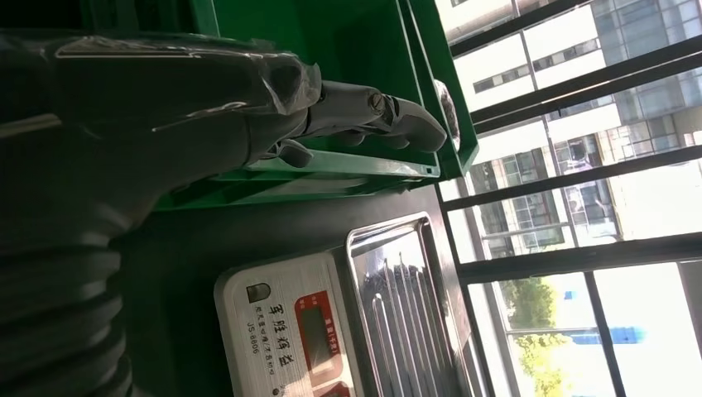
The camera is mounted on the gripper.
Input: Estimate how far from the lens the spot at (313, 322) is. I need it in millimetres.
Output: Estimated at 261mm.
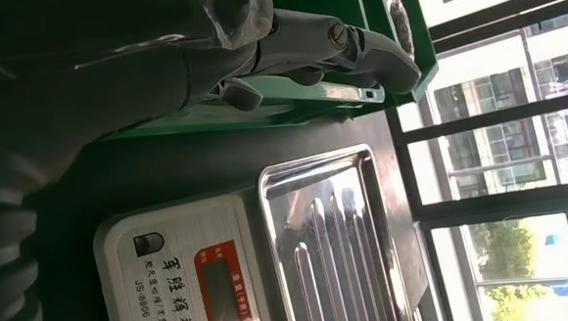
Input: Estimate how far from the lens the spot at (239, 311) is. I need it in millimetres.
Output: Estimated at 265mm.
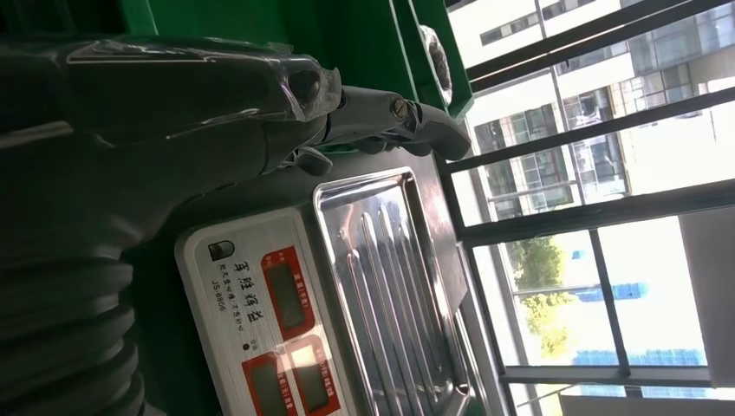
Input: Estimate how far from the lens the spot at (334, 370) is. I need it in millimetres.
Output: Estimated at 287mm.
